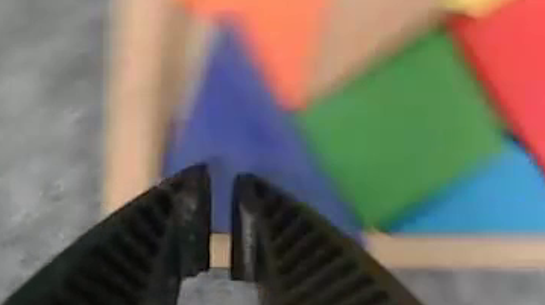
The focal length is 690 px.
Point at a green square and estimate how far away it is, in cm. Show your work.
Position in the image: (412, 125)
Edges: (330, 175), (478, 85)
Span in pixels = √((478 − 330)² + (175 − 85)²) = 173 px
Physical span ≈ 3.5 cm
Distance from the camera = focal length × physical span / span in pixels = 690 × 3.5 / 173 = 14.0 cm
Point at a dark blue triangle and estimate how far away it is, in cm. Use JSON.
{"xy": [236, 129], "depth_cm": 13.6}
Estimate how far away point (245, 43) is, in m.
0.13
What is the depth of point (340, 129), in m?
0.14
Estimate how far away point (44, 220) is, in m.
0.15
